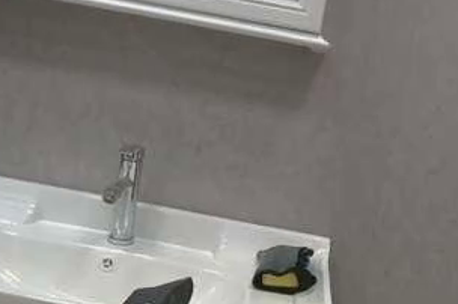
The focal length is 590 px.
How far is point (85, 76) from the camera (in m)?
1.168
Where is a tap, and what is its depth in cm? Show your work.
Position in the image: (119, 194)
Edges: (114, 244), (126, 145)
Span in pixels = sqrt((126 - 114)**2 + (244 - 145)**2) = 100 px
True span ~ 19.3 cm
Distance = focal length * true span / span in pixels = 590 * 19.3 / 100 = 113.9 cm
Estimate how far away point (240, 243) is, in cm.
116.0
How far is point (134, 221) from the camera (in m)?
1.150
